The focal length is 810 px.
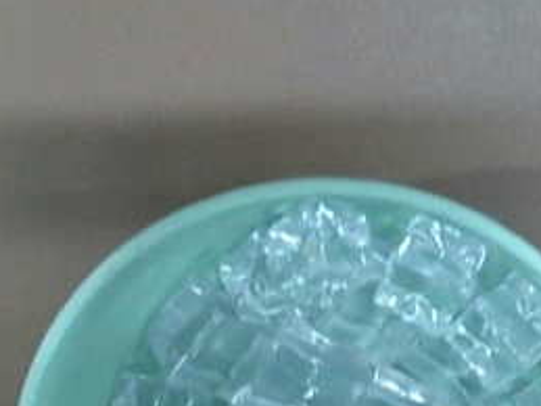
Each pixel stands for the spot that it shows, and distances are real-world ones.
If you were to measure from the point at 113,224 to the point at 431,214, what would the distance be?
3.86 inches

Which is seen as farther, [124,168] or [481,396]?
[124,168]

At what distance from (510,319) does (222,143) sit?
8.8 centimetres

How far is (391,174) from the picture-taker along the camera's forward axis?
0.213m

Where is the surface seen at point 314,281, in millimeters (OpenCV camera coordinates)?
(11, 19, 195)

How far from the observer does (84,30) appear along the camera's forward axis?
220 millimetres

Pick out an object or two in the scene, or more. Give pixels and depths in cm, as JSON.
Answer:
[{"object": "bowl", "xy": [72, 400], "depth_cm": 19.4}]

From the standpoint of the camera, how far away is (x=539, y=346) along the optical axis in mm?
181

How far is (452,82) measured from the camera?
0.207 metres

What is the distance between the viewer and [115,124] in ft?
0.731

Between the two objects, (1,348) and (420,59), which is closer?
(420,59)

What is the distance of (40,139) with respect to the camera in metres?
0.227

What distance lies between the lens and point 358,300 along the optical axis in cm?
19.4

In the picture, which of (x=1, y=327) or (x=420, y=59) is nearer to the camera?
(x=420, y=59)

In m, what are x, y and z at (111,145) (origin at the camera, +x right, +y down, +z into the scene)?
(-0.041, -0.015, 0.224)

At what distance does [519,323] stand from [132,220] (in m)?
0.107

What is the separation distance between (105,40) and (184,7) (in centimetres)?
2.3

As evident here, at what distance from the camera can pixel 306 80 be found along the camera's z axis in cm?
21.3
